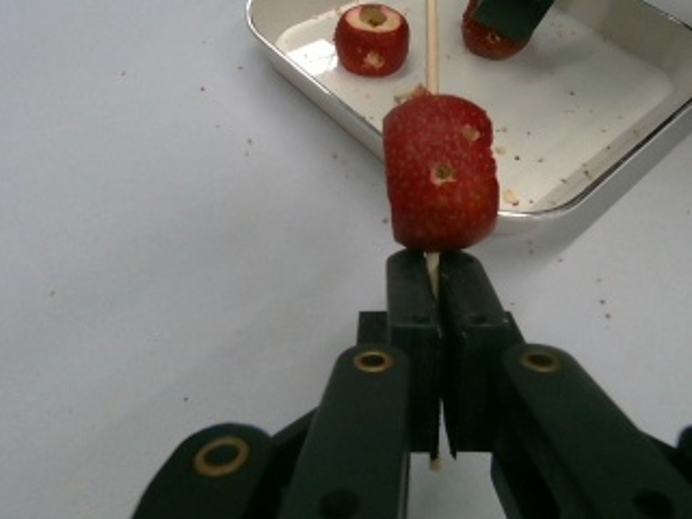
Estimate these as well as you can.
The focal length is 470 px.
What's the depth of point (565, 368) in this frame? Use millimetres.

62

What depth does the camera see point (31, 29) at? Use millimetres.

203

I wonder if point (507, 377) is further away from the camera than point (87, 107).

no

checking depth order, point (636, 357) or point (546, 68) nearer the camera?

point (636, 357)

